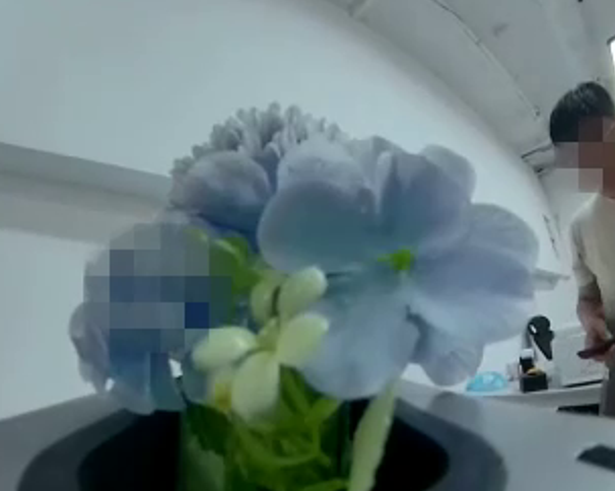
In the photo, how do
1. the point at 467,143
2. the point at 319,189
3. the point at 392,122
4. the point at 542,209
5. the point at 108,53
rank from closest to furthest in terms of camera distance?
the point at 319,189, the point at 108,53, the point at 392,122, the point at 467,143, the point at 542,209

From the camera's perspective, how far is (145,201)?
2.460 feet

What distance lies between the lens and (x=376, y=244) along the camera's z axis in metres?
0.077

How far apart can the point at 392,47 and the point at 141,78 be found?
76.32 inches

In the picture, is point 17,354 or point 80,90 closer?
point 17,354

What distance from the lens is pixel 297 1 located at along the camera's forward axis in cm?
137.7

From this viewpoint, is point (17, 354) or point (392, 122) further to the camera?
point (392, 122)

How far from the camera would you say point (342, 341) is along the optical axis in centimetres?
7.0

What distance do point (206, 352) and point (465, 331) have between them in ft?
0.210

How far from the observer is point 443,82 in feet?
8.048

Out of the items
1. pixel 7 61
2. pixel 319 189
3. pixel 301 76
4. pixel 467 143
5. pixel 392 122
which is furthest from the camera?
pixel 467 143

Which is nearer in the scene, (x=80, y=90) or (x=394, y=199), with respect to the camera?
(x=394, y=199)

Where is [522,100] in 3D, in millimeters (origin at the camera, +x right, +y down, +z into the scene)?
(2186, -1387, 2607)

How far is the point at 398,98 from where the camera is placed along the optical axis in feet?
5.492

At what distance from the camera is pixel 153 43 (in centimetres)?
74.3

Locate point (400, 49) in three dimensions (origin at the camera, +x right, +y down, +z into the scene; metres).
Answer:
(0.752, -1.474, 2.065)

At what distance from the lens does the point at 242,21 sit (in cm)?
103.4

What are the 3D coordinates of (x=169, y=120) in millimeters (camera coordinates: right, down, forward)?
(-360, -331, 715)

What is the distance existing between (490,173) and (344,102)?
1.758 m

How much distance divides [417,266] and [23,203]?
854 millimetres

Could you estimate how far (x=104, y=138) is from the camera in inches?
23.32

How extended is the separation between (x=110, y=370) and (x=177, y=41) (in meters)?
1.072

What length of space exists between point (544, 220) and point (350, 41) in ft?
11.232
